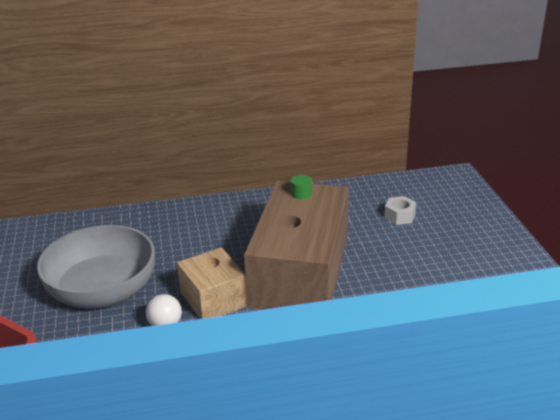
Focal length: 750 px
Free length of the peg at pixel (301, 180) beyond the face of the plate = 2.1 cm
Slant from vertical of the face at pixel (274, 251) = 90°
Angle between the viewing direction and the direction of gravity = 58°
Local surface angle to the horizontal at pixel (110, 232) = 85°
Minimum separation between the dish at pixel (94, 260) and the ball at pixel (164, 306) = 3.2 cm
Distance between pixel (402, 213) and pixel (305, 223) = 18.3 cm
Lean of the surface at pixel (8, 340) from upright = 0°
